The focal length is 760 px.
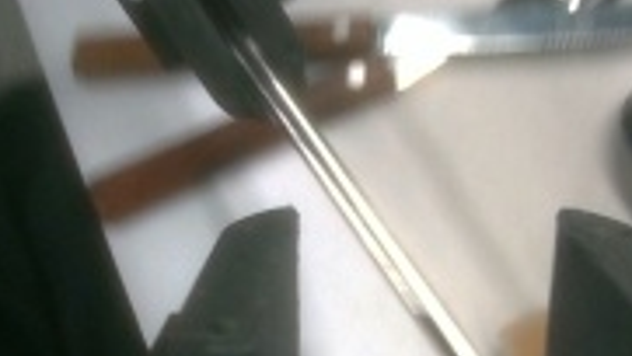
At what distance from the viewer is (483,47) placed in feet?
0.776

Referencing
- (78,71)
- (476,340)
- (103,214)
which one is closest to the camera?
(476,340)

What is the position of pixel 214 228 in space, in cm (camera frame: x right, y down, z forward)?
(-3.0, 1.5, 22.7)

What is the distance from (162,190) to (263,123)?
0.117 ft

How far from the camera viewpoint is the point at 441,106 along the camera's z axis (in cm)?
23.7

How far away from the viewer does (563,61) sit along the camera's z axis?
9.40 inches

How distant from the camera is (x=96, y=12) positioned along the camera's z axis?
10.66 inches

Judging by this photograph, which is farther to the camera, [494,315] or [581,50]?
[581,50]

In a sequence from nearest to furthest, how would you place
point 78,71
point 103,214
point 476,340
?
1. point 476,340
2. point 103,214
3. point 78,71

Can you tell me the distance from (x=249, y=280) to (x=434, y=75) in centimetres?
17.1

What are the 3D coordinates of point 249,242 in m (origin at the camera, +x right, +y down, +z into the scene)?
(-0.008, 0.008, 0.092)

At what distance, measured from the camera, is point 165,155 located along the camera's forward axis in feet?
0.748

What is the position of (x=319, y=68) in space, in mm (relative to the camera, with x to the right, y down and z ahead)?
(2, -34, 242)

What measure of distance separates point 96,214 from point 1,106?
13.4 centimetres

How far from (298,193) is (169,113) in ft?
0.172

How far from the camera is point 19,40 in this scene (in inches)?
42.99

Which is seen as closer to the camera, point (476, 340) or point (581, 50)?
point (476, 340)

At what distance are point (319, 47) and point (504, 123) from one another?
0.203 feet

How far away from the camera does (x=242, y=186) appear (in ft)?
0.762

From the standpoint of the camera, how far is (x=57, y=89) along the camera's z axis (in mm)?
257

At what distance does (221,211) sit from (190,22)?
78 mm

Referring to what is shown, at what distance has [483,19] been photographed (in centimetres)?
24.1

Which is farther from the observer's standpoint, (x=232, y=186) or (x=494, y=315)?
(x=232, y=186)
